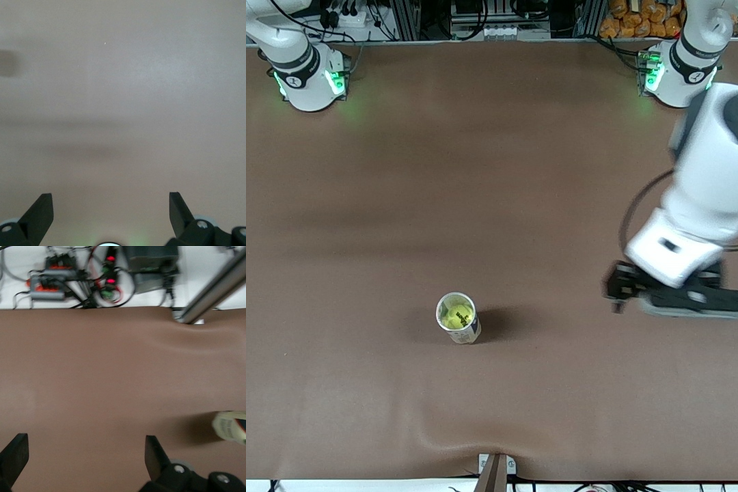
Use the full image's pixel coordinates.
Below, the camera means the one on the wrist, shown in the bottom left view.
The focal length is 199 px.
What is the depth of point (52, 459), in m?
0.49
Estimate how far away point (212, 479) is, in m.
0.10
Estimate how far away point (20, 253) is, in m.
0.58
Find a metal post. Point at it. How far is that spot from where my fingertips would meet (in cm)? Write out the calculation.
Where the fingertips would meet: at (87, 446), depth ≈ 16.4 cm
Metal post: at (220, 282), depth ≈ 35.9 cm
Forward = object depth - fingertip depth = 35.9 - 16.4 = 19.5 cm
Right of the fingertips ≈ 23.1 cm
Down from the fingertips ≈ -22.4 cm
Total distance = sqrt(forward^2 + right^2 + down^2) = sqrt(19.5^2 + 23.1^2 + (-22.4)^2) = 37.6 cm
